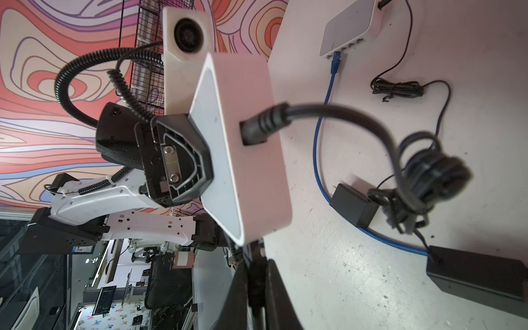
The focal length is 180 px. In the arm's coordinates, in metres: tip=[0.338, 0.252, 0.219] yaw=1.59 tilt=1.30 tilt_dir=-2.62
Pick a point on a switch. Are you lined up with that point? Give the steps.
Switch: pixel (251, 177)
Where the gripper would land if it went straight down: (429, 273)
Error right in the picture ≈ 0.040 m, after correcting for the viewing angle (in raw pixels, the point is left of the landing spot)
Error up in the picture ≈ 0.025 m
Picture right, in the arm's axes = (cos(yaw), sin(yaw)) = (cos(1.59), sin(1.59)) = (-0.019, 1.000)
Picture up, in the arm's axes = (-sin(yaw), cos(yaw)) = (-1.000, -0.019)
Move = error right * picture right + error up * picture up = 0.040 * (-0.019, 1.000) + 0.025 * (-1.000, -0.019) = (-0.026, 0.040) m
New position = tip + move = (0.338, 0.252) + (-0.026, 0.040) = (0.312, 0.292) m
Length of the move = sqrt((-0.026)^2 + 0.040^2) = 0.048 m
Lined up (within 0.02 m)? 0.048 >= 0.02, so no
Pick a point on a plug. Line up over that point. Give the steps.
Plug: pixel (260, 126)
Where the gripper would land if it went straight down: (429, 273)
Error right in the picture ≈ 0.054 m, after correcting for the viewing angle (in raw pixels, the point is left of the landing spot)
Error up in the picture ≈ 0.036 m
Picture right, in the arm's axes = (cos(yaw), sin(yaw)) = (cos(1.59), sin(1.59)) = (-0.019, 1.000)
Picture up, in the arm's axes = (-sin(yaw), cos(yaw)) = (-1.000, -0.019)
Move = error right * picture right + error up * picture up = 0.054 * (-0.019, 1.000) + 0.036 * (-1.000, -0.019) = (-0.037, 0.053) m
New position = tip + move = (0.338, 0.252) + (-0.037, 0.053) = (0.301, 0.305) m
Length of the move = sqrt((-0.037)^2 + 0.053^2) = 0.065 m
Lined up already (within 0.02 m)? 0.065 >= 0.02, so no
